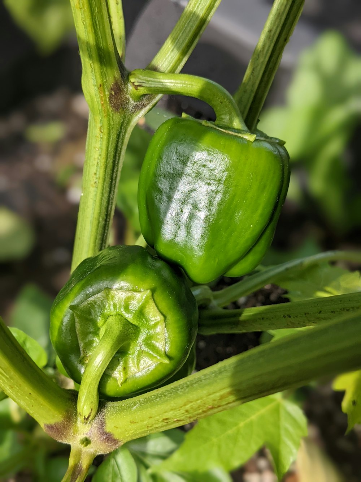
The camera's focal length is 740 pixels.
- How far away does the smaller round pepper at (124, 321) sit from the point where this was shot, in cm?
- 30.9 cm
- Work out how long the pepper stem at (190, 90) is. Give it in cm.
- 4.8 cm
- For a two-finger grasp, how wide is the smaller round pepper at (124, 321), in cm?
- 6.0 cm
